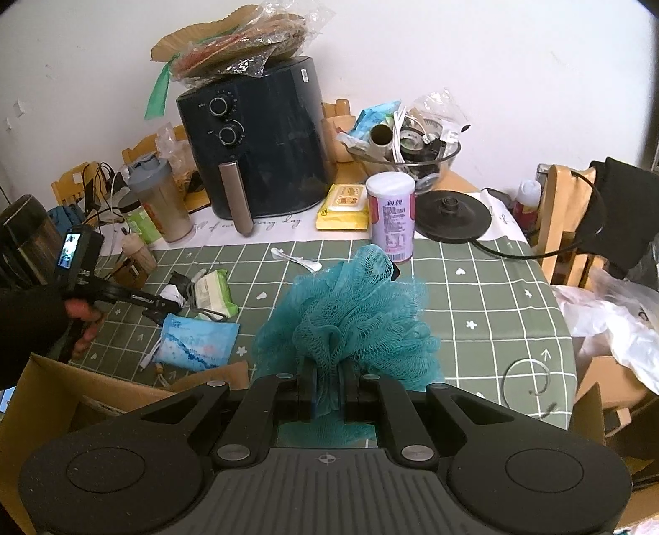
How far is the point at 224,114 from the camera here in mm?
445

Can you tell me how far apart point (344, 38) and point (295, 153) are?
15.86 inches

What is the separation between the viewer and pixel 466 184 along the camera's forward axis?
617mm

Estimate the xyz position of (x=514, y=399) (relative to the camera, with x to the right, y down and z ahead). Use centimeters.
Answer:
(20.5, 14.2, 28.0)

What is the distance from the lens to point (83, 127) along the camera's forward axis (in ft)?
2.931

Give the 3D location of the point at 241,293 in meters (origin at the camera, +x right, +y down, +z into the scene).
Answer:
(-0.135, 0.039, 0.469)

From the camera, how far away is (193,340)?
15.37 inches

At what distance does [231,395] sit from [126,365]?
435 millimetres

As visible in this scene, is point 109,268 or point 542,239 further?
point 109,268

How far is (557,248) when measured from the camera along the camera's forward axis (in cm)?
42.0

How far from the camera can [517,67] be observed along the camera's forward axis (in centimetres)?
57.0

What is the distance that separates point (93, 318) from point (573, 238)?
0.732m

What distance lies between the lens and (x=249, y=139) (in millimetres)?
486

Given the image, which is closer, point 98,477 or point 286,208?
point 98,477

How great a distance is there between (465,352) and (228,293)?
0.341 meters

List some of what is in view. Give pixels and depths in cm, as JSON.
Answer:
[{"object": "teal pouf", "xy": [352, 314], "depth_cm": 12.5}]

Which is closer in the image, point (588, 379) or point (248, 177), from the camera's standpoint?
point (588, 379)

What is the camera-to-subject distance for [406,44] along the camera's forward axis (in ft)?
2.019
